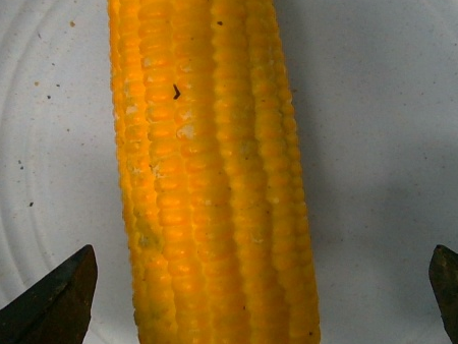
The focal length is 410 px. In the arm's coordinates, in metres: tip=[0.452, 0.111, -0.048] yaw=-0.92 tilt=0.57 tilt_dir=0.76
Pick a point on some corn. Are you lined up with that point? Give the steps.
Corn: at (227, 314)
Going straight down, the gripper lands at: (254, 255)
Offset right in the image ≈ -0.005 m
Offset up in the image ≈ -0.011 m
Image right, in the arm's axes = (cos(yaw), sin(yaw)) = (cos(-0.92), sin(-0.92)) = (0.606, -0.796)
Image up, in the arm's axes = (-sin(yaw), cos(yaw)) = (0.796, 0.606)
Move = offset right * image right + offset up * image up = -0.005 * (0.606, -0.796) + (-0.011) * (0.796, 0.606) = (-0.012, -0.003) m
Target = tip + move = (0.452, 0.111) + (-0.012, -0.003) = (0.440, 0.108) m
Length of the move = sqrt((-0.012)^2 + (-0.003)^2) = 0.012 m
Lined up (within 0.02 m)? 0.012 < 0.02, so yes
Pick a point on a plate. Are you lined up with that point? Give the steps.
Plate: at (412, 16)
Going straight down, the gripper lands at: (254, 255)
Offset right in the image ≈ 0.051 m
Offset up in the image ≈ 0.072 m
Image right, in the arm's axes = (cos(yaw), sin(yaw)) = (cos(-0.92), sin(-0.92)) = (0.606, -0.796)
Image up, in the arm's axes = (-sin(yaw), cos(yaw)) = (0.796, 0.606)
Move = offset right * image right + offset up * image up = 0.051 * (0.606, -0.796) + 0.072 * (0.796, 0.606) = (0.088, 0.003) m
Target = tip + move = (0.452, 0.111) + (0.088, 0.003) = (0.540, 0.114) m
Length of the move = sqrt(0.088^2 + 0.003^2) = 0.088 m
Lined up (within 0.02 m)? 0.088 >= 0.02, so no
